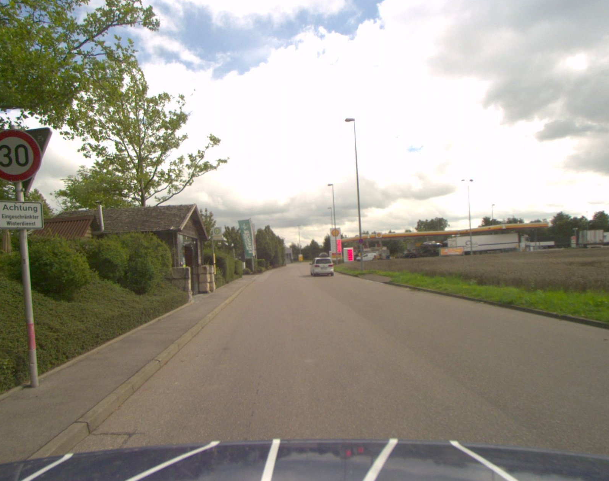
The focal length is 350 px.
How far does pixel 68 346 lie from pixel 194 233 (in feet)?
34.5

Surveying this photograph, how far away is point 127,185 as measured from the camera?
22.2 m

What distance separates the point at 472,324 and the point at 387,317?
6.75 ft

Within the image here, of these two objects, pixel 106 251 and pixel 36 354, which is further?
pixel 106 251

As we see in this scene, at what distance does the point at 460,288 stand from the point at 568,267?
266 inches

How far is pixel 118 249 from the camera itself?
8.10m

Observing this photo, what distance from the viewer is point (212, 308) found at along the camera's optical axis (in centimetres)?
1108

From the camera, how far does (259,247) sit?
164 ft

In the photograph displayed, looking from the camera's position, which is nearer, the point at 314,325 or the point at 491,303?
the point at 314,325

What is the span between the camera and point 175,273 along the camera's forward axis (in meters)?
11.4

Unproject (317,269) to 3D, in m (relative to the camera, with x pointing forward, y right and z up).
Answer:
(28.56, 0.93, -2.46)

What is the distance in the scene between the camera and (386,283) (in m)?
20.1

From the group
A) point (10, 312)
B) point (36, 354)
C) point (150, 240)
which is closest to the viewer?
point (36, 354)

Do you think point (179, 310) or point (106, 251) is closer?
point (106, 251)

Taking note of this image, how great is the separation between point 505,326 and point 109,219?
43.5 ft

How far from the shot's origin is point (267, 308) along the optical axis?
11.9m

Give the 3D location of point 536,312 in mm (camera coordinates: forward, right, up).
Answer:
(8893, 5638, -1800)

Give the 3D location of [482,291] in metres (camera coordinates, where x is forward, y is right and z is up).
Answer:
(11.94, 5.86, -1.72)

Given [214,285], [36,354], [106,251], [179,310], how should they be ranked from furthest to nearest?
[214,285] > [179,310] > [106,251] > [36,354]

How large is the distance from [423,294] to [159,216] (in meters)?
10.9

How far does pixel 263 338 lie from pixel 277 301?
5943 millimetres

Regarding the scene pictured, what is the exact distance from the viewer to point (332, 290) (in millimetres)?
16885

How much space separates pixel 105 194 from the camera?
1949 cm
